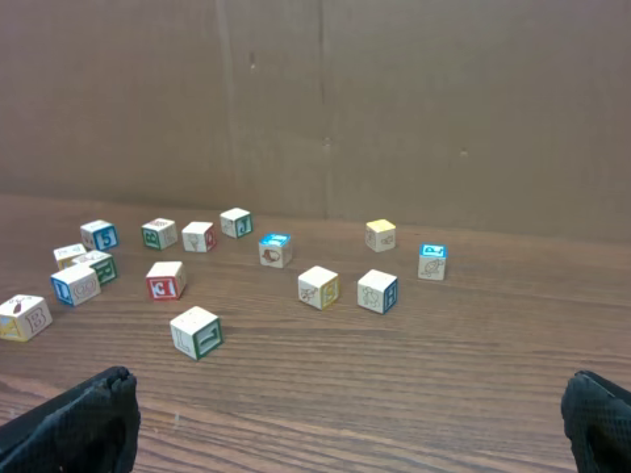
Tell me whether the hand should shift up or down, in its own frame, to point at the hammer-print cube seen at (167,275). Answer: In gripper coordinates, the vertical direction toward the hammer-print cube seen at (167,275) is down.
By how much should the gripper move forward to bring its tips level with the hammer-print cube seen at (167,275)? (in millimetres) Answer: Around 312 millimetres to go.
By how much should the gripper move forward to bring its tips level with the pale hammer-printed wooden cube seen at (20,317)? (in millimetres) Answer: Around 242 millimetres to go.
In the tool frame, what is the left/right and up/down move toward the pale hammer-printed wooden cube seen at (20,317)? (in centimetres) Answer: Move 30.9 centimetres to the left and 15.5 centimetres down.
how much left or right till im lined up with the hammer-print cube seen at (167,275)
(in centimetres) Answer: Around 20.3 centimetres to the left.
